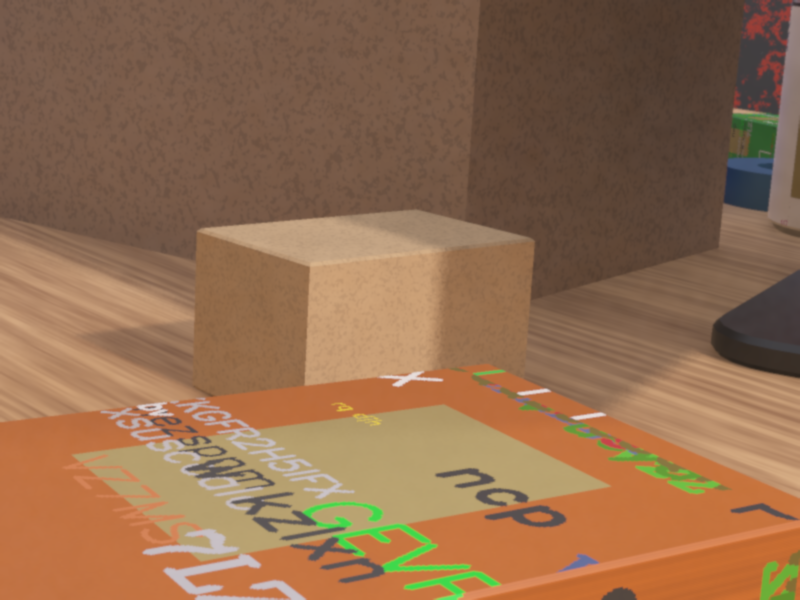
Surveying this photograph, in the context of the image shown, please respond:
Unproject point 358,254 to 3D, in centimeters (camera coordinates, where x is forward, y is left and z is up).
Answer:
(38.3, 1.0, 1.1)

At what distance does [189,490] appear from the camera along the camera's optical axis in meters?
0.235

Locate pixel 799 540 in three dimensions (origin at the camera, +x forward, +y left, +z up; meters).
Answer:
(0.238, -0.062, -0.037)

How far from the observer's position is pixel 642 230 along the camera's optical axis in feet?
1.981

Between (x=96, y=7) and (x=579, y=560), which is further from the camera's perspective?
(x=96, y=7)

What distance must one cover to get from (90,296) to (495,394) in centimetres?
24.8

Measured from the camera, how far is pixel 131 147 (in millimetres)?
587

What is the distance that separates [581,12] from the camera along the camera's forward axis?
53.6cm

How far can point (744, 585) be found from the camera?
9.17 inches

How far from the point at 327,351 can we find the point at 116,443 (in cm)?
12.7

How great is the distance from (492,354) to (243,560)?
0.700 ft

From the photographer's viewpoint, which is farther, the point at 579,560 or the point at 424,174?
the point at 424,174

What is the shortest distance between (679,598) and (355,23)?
0.325m

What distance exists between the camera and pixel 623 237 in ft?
1.942

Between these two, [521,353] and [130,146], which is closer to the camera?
[521,353]

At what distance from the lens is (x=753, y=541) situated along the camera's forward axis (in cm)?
23.2

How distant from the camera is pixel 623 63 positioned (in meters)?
0.567

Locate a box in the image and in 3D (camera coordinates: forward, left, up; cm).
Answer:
(356, 300), at (38.1, 1.1, 0.0)
